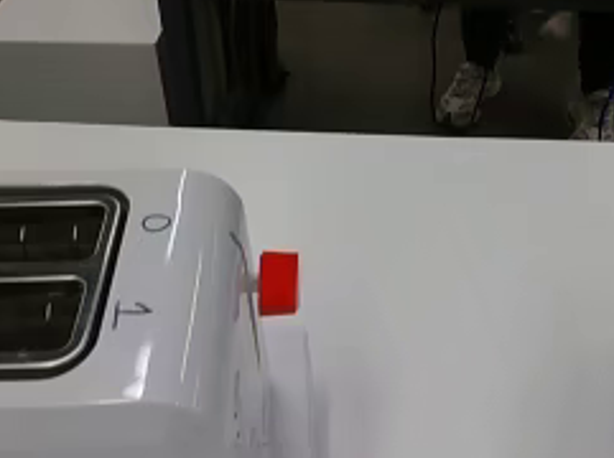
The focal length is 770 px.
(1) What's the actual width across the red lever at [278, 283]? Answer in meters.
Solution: Just about 0.016 meters.
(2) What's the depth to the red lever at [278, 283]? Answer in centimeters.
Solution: I'd estimate 33.1 centimeters.
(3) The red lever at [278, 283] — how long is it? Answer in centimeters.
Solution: Around 2.6 centimeters long.
